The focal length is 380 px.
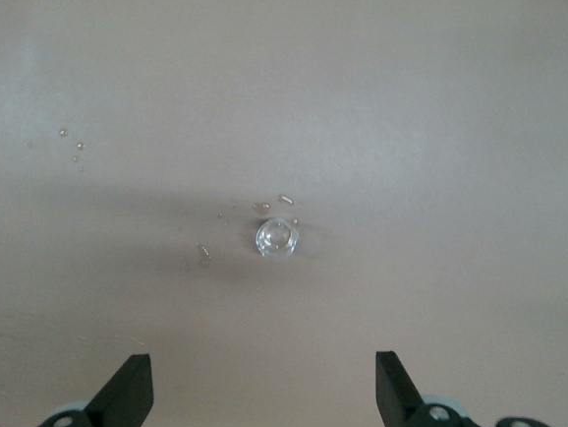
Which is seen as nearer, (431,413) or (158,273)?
(431,413)

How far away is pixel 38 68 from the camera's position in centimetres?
51.9

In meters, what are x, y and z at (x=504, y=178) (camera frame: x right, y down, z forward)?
(0.308, -0.049, 0.524)

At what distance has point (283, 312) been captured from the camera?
551 mm

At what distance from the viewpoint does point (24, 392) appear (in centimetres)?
57.1

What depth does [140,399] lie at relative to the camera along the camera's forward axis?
0.140 metres

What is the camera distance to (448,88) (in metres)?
0.512

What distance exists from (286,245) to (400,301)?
18.5cm

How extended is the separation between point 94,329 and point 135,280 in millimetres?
97

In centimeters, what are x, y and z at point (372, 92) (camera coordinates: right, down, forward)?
(12.1, -16.3, 51.4)

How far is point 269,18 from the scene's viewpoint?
50.7 cm

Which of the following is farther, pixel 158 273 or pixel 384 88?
pixel 158 273

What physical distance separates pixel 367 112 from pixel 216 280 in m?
0.316

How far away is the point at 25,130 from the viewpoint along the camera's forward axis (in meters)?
0.529

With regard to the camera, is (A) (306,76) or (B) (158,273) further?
(B) (158,273)

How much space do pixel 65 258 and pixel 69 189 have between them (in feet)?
0.327

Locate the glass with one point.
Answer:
[275,239]

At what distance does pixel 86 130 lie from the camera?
52.7 centimetres
